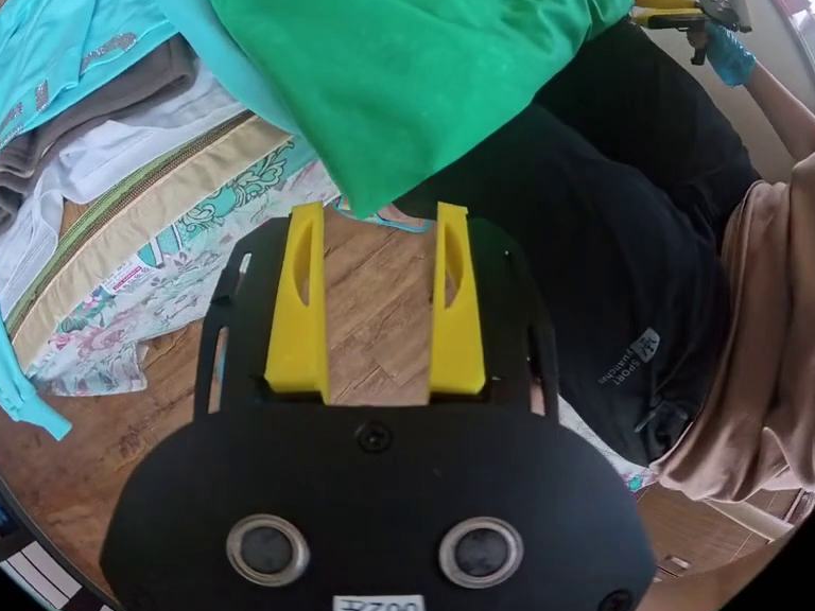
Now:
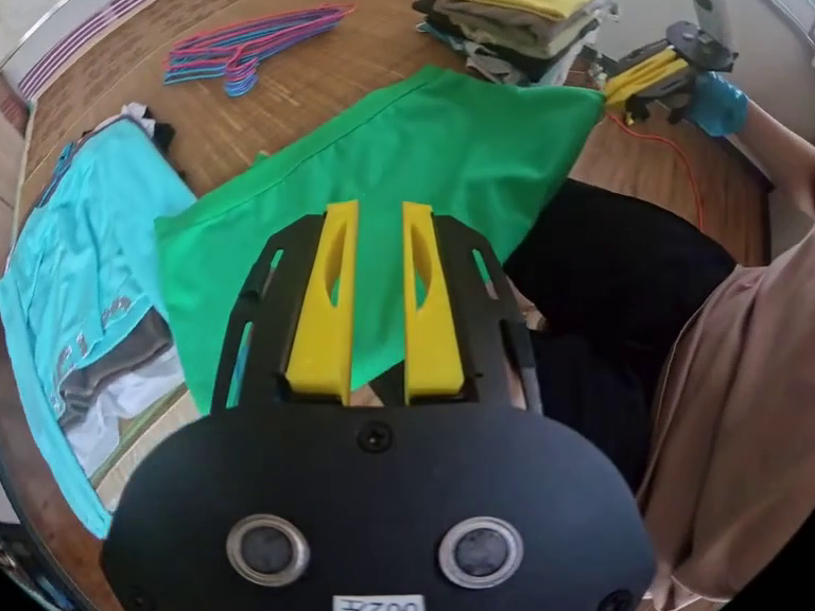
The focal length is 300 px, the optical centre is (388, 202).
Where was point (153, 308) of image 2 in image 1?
[174, 36]
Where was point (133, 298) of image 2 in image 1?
[141, 32]
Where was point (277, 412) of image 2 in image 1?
on the gripper
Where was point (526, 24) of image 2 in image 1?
out of view
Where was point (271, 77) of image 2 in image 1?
out of view
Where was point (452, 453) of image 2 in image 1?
on the gripper
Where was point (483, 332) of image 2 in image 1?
on the gripper
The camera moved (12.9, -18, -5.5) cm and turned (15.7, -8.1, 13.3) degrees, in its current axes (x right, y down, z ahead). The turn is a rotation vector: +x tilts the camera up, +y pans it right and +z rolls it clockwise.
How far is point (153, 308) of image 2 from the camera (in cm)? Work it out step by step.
Same point in image 1: (174, 36)
Lens distortion: too large to triangulate
Estimated depth ≈ 31.7 cm
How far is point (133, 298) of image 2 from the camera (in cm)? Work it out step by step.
Same point in image 1: (141, 32)
Lens distortion: too large to triangulate
Estimated depth ≈ 31.8 cm
